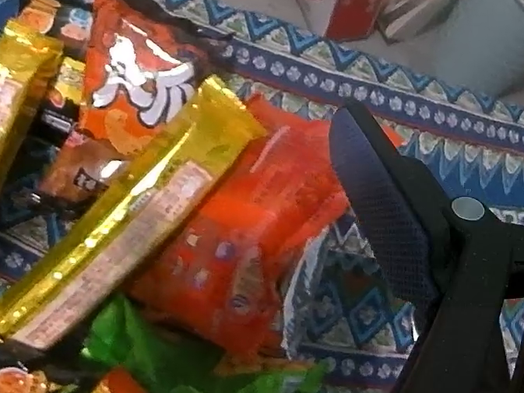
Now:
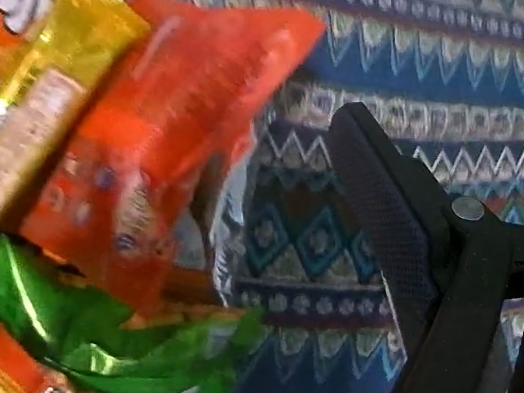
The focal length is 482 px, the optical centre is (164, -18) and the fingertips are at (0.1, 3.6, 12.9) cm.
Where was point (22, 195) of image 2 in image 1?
[146, 260]
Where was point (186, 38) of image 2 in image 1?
[295, 144]
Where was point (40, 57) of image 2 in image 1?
[182, 151]
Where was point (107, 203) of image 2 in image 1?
[226, 270]
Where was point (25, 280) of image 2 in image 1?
[136, 331]
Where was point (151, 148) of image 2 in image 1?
[267, 229]
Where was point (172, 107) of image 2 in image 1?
[285, 198]
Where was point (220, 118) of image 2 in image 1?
[318, 209]
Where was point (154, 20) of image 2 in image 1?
[270, 127]
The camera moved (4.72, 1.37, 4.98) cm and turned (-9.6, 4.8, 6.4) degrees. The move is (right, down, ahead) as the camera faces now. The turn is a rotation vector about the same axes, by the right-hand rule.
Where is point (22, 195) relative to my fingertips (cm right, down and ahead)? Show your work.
Match in image 1: (146, 260)
Lens distortion: too large to triangulate
Depth by eye ~ 19.2 cm
Right of the camera ~ -6.3 cm
Down from the camera ~ 9.5 cm
Offset = (right, down, depth) - fingertips = (-6.3, 9.5, 19.2) - (0.1, 3.6, 12.9) = (-6.4, 5.9, 6.3) cm
Between the fingers? no
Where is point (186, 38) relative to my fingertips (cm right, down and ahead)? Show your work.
Match in image 1: (295, 144)
Lens distortion: too large to triangulate
Depth by eye ~ 21.0 cm
Right of the camera = (x - centre x) * depth / focal length = (186 - 164) * 21.0 / 482 = 1.0 cm
Down from the camera = (y - centre y) * depth / focal length = (38 - (-18)) * 21.0 / 482 = 2.4 cm
Offset = (right, down, depth) - fingertips = (1.0, 2.4, 21.0) - (0.1, 3.6, 12.9) = (0.9, -1.2, 8.1) cm
Between the fingers? no
